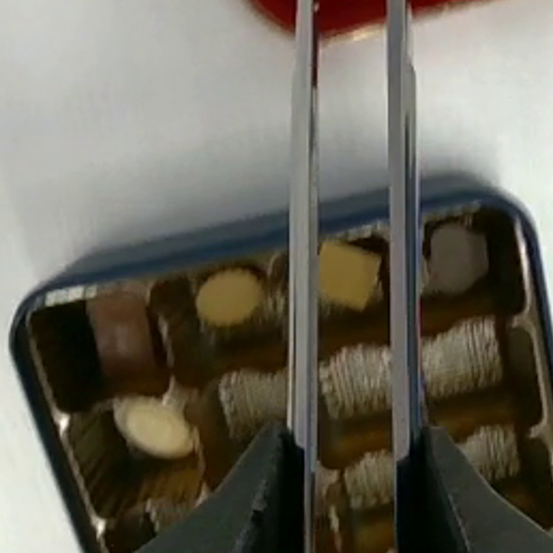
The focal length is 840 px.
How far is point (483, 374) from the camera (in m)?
0.346
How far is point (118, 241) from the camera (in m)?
0.331
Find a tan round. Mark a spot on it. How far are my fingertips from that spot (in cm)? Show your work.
Where the fingertips would meet: pixel (354, 448), depth ≈ 14.9 cm
Tan round: pixel (230, 296), depth ≈ 32.0 cm
Forward = object depth - fingertip depth = 32.0 - 14.9 = 17.1 cm
Right of the fingertips ≈ -5.1 cm
Down from the fingertips ≈ -3.7 cm
Total distance = √(forward² + right² + down²) = √(17.1² + (-5.1)² + (-3.7)²) = 18.2 cm
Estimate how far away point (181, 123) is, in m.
0.320
